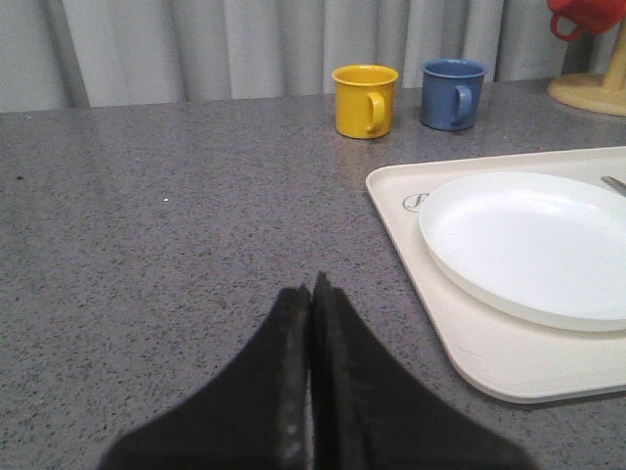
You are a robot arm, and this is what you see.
Relative to the spot at 379,418, how far back does the spot at 228,331 sit? A rough figure will do. Say it as you would aloud.
=> Twenty-four centimetres
Which is farther away in this picture, the spot at 478,122 or the spot at 65,422?
=> The spot at 478,122
What distance is the spot at 213,39 from the camera at? A rough figure will do. Say it as you would aloud.
=> Sixty-eight centimetres
Where along the depth axis is the spot at 215,75, counting from the camera? A rough figure will do. Say it as you would aloud.
=> Seventy-one centimetres
The spot at 302,143 — depth? A rough figure will do. Say it as you would aloud.
=> Fifty-seven centimetres
Checking: how far is the spot at 213,39 from the spot at 65,422? A rough figure will do. Say it as you would aloud.
=> Fifty-six centimetres
